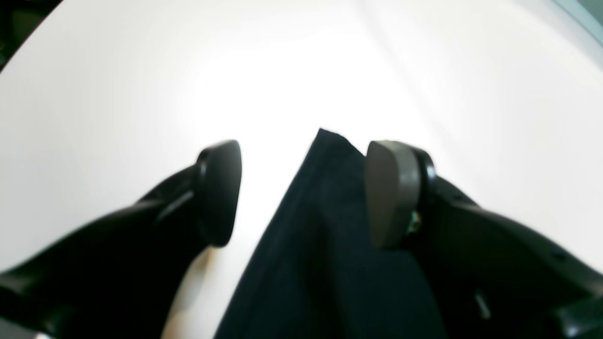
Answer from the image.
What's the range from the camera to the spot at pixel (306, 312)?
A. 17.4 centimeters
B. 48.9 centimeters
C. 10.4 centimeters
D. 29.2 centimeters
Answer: A
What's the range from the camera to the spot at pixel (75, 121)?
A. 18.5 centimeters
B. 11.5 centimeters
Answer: A
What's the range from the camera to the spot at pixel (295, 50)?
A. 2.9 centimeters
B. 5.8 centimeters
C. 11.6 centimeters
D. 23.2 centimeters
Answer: D
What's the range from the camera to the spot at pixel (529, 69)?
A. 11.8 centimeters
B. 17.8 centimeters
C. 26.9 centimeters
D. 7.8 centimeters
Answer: C
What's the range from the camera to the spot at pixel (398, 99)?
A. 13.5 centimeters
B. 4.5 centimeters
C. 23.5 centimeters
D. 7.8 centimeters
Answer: C
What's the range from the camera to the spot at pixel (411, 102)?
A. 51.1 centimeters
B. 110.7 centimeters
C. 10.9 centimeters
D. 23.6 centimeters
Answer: D
